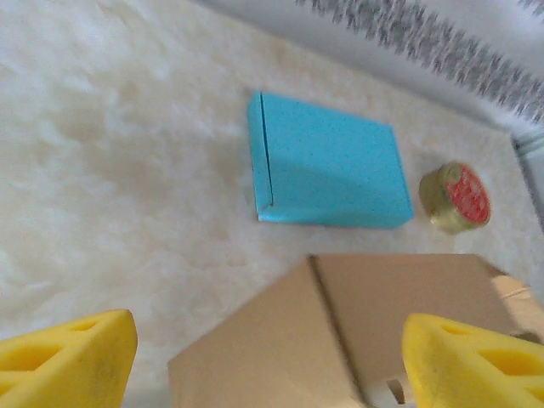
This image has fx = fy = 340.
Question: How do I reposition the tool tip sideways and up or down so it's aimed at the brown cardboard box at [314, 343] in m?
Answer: 0.018 metres right / 0.032 metres down

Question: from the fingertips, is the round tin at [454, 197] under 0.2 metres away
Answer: No

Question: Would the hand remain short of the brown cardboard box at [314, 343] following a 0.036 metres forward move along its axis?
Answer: No

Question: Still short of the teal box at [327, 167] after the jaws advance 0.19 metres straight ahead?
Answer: Yes

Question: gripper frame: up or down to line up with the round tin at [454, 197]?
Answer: Down

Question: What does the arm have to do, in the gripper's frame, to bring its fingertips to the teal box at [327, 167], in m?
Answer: 0.063 metres right / 0.048 metres down / 0.272 metres forward

